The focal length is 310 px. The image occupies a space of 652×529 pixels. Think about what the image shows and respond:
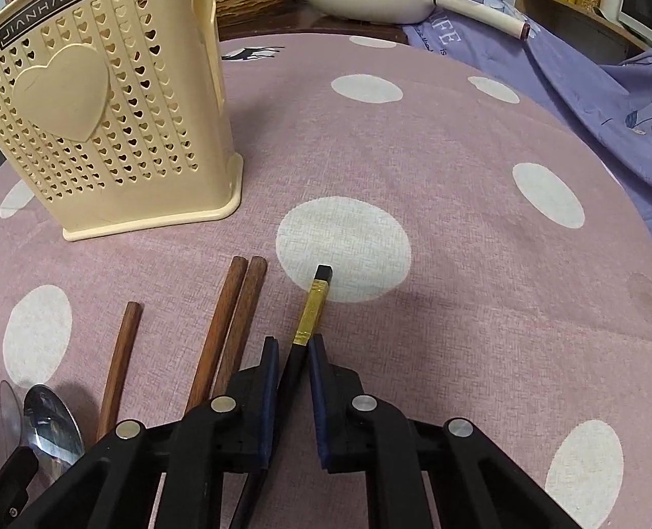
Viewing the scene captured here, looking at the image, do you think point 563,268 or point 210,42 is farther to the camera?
point 563,268

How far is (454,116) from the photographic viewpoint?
24.8 centimetres

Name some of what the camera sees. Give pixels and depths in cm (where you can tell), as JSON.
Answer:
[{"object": "gold band", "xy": [312, 309]}, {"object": "purple floral cloth", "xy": [627, 99]}, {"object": "cream perforated utensil holder", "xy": [101, 115], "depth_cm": 10.0}]

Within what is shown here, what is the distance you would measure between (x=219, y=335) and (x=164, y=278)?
4.8cm

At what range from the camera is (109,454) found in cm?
4.9

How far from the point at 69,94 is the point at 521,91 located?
0.603 meters

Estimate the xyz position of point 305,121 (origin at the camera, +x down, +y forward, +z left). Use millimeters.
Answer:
(-114, 231, 14)

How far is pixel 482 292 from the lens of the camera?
14.6cm

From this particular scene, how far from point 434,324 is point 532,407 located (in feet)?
0.218

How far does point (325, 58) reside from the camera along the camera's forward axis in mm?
326

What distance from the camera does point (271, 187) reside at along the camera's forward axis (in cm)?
18.4

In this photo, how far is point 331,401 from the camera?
8.0 centimetres

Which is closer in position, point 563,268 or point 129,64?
point 129,64

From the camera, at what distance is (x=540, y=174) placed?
8.20 inches

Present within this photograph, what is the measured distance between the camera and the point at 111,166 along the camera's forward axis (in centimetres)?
12.6

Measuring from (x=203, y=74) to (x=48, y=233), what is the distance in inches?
6.91

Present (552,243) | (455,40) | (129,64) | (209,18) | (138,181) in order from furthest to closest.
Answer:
(455,40)
(552,243)
(138,181)
(209,18)
(129,64)

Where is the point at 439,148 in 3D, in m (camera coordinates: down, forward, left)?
(-0.087, 0.215, -0.087)
